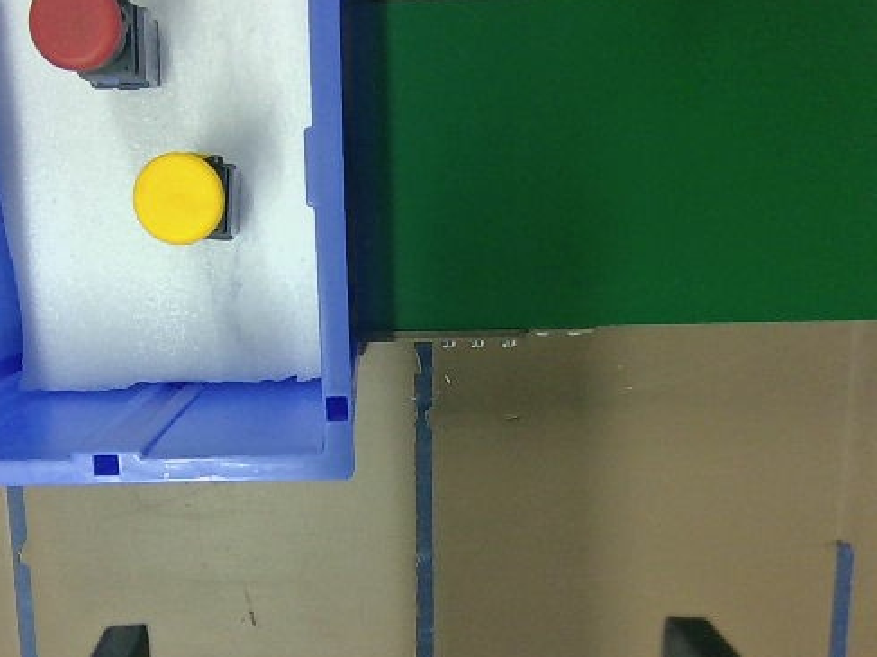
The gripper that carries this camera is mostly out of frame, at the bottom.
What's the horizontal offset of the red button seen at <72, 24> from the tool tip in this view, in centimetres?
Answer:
left 12.1 centimeters
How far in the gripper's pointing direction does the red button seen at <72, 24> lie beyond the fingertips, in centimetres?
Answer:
roughly 19.9 centimeters
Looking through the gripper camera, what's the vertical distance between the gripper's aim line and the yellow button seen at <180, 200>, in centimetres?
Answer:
up 9.4 centimeters
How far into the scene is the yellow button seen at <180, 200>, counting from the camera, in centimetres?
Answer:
roughly 35.1 centimeters
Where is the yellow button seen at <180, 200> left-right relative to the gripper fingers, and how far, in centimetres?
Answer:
left 7.9 centimeters
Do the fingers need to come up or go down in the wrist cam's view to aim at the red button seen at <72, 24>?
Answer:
up
